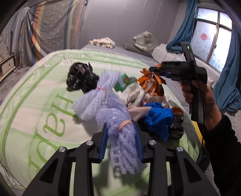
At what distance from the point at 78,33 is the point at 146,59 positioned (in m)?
1.480

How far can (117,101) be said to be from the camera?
5.46 inches

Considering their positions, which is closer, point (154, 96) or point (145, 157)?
point (145, 157)

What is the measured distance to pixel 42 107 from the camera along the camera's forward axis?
16.4cm

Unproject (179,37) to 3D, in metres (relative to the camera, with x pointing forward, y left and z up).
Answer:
(1.242, -1.188, 1.328)

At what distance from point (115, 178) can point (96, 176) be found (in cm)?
2.9

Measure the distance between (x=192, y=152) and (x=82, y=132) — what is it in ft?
0.896

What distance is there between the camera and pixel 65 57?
0.398 metres

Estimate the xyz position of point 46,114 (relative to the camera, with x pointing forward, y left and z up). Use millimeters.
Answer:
(157, 164, -27)

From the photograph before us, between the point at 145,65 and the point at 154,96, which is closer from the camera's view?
the point at 154,96

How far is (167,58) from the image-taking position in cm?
155.1

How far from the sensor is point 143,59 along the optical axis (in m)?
1.468

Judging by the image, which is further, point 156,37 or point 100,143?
point 156,37

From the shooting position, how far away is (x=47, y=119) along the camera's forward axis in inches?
5.90

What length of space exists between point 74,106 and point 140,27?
8.112ft

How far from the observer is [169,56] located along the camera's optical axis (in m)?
1.498

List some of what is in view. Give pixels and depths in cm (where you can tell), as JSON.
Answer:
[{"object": "green wrapper", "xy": [125, 78], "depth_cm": 23.6}, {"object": "green-and-white blanket", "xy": [37, 105]}, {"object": "black bag", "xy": [81, 78], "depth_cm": 24.7}, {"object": "blue bag", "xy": [158, 119], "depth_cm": 14.8}, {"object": "orange wrapper", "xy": [152, 84], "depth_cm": 25.5}]

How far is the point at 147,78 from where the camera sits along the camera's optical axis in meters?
0.273
